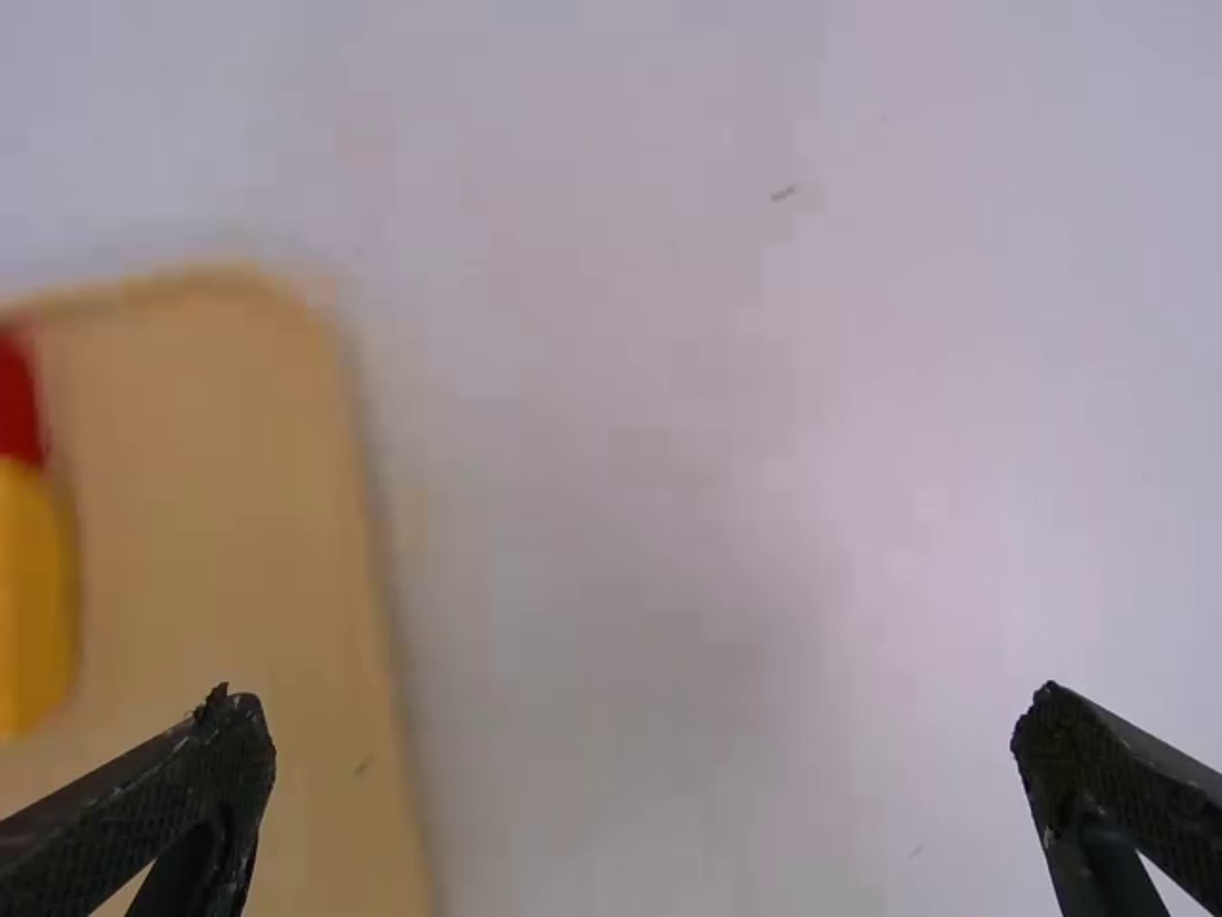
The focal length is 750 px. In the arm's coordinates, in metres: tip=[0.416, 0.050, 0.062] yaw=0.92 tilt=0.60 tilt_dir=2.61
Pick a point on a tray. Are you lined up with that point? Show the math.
Tray: at (239, 575)
Where the gripper would land if lowered straight down: (659, 655)
Offset right in the picture ≈ -0.107 m
Offset up in the picture ≈ 0.019 m
Picture right, in the arm's axes = (cos(yaw), sin(yaw)) = (cos(0.92), sin(0.92)) = (0.606, 0.796)
Picture up, in the arm's axes = (-sin(yaw), cos(yaw)) = (-0.796, 0.606)
Move = offset right × picture right + offset up × picture up = -0.107 × (0.606, 0.796) + 0.019 × (-0.796, 0.606) = (-0.080, -0.074) m
Target = tip + move = (0.416, 0.050) + (-0.080, -0.074) = (0.336, -0.024) m
Length of the move = √((-0.080)² + (-0.074)²) = 0.109 m
Lined up (within 0.02 m)? 0.109 ≥ 0.02, so no
